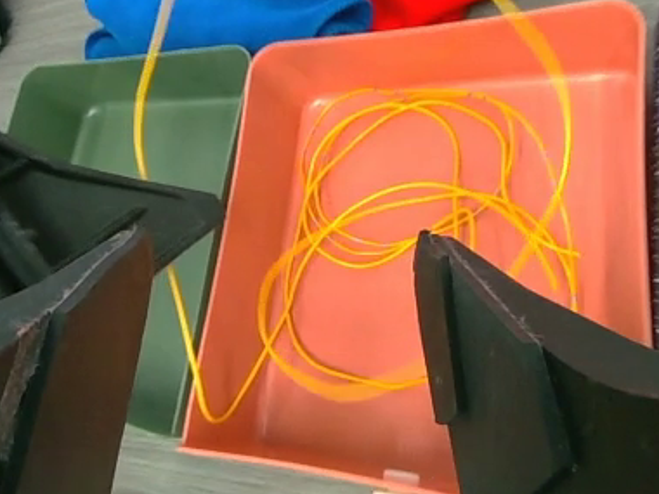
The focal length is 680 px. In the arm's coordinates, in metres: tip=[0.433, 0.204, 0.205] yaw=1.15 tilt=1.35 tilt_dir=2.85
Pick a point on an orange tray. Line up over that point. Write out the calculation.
Orange tray: pixel (356, 314)
Spot straight below the gripper: (497, 371)
Error right in the picture: about -0.066 m
Error up in the picture: about 0.032 m
Picture right, in the arm's axes = (cos(yaw), sin(yaw)) = (cos(1.15), sin(1.15)) = (0.408, 0.913)
Picture up, in the arm's axes = (-sin(yaw), cos(yaw)) = (-0.913, 0.408)
Move = error right * picture right + error up * picture up = -0.066 * (0.408, 0.913) + 0.032 * (-0.913, 0.408) = (-0.056, -0.047) m
New position = tip + move = (0.433, 0.204) + (-0.056, -0.047) = (0.377, 0.157) m
Length of the move = sqrt((-0.056)^2 + (-0.047)^2) = 0.073 m
Lined up before moving (within 0.02 m)? 0.073 >= 0.02, so no
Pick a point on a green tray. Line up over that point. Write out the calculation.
Green tray: pixel (75, 110)
Spot straight below the gripper: (497, 371)
Error right in the picture: about -0.267 m
Error up in the picture: about 0.194 m
Picture right, in the arm's axes = (cos(yaw), sin(yaw)) = (cos(1.15), sin(1.15)) = (0.408, 0.913)
Picture up, in the arm's axes = (-sin(yaw), cos(yaw)) = (-0.913, 0.408)
Move = error right * picture right + error up * picture up = -0.267 * (0.408, 0.913) + 0.194 * (-0.913, 0.408) = (-0.286, -0.165) m
New position = tip + move = (0.433, 0.204) + (-0.286, -0.165) = (0.147, 0.039) m
Length of the move = sqrt((-0.286)^2 + (-0.165)^2) = 0.330 m
Lined up before moving (within 0.02 m)? 0.330 >= 0.02, so no
